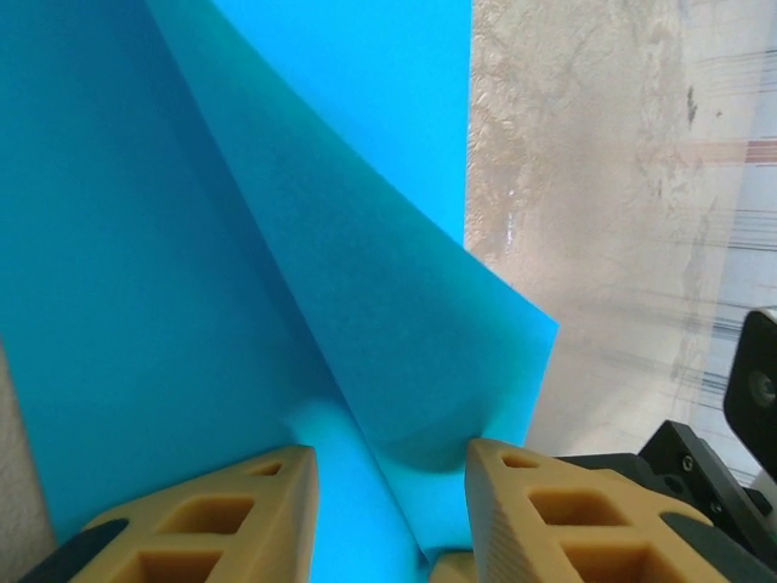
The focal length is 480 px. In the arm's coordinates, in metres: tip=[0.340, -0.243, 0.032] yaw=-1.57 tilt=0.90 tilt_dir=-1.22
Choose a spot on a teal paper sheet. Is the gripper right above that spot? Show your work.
Teal paper sheet: at (225, 294)
Going straight down, the gripper lands at: (338, 438)
Offset right in the image ≈ -0.024 m
Offset up in the image ≈ 0.036 m
Image right, in the arm's axes = (cos(yaw), sin(yaw)) = (cos(-1.57), sin(-1.57)) = (0.001, -1.000)
Image up, in the arm's axes = (-sin(yaw), cos(yaw)) = (1.000, 0.001)
Move = offset right × image right + offset up × image up = -0.024 × (0.001, -1.000) + 0.036 × (1.000, 0.001) = (0.036, 0.024) m
Target = tip + move = (0.340, -0.243) + (0.036, 0.024) = (0.376, -0.219) m
Distance to move = √(0.036² + 0.024²) = 0.043 m
Lined up (within 0.02 m)? 0.043 ≥ 0.02, so no
